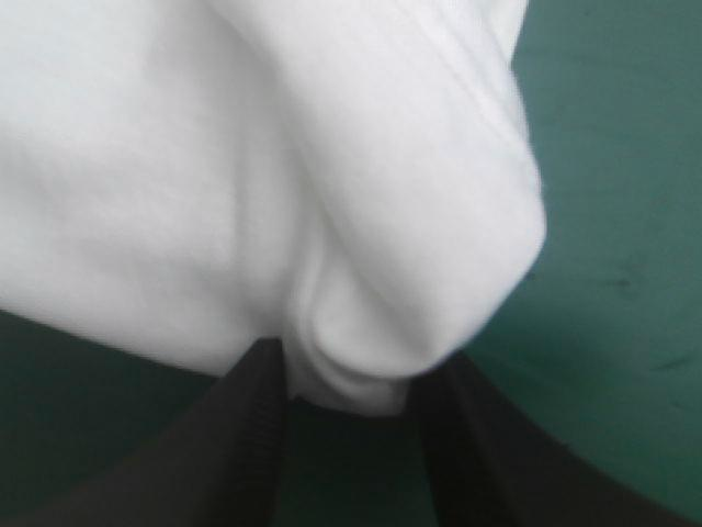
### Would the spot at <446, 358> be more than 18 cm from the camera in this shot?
no

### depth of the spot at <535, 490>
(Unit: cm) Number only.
6.8

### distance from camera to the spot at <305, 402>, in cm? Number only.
12.7

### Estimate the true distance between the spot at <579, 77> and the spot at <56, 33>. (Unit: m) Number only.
0.112

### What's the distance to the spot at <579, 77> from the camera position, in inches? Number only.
4.7

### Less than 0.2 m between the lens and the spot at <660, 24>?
yes

